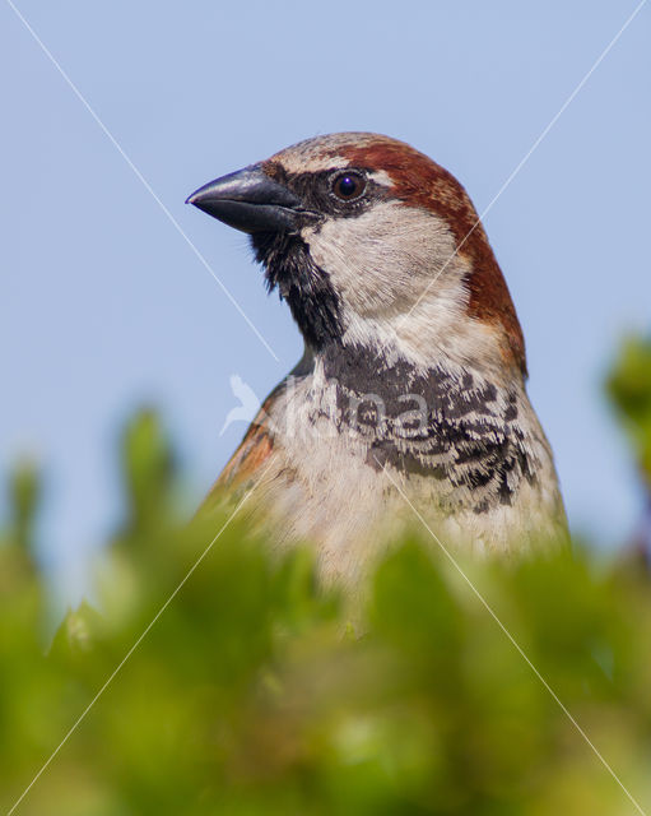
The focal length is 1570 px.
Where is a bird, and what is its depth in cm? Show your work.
Position in the image: (386, 362)
Endpoints: (325, 137), (443, 546)
Size in the image = sqrt((443 - 325)^2 + (546 - 137)^2) = 426 px
Actual size ≈ 5.1 cm
Distance from the camera = focal length * actual size / size in the image = 1570 * 5.1 / 426 = 18.8 cm
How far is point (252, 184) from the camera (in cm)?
19.8
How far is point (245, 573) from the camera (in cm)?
10.2
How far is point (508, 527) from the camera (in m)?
0.172
